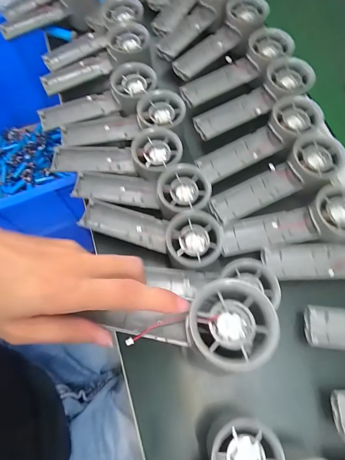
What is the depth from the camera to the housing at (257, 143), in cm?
38.3
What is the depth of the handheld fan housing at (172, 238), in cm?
32.9
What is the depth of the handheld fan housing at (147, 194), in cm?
34.4
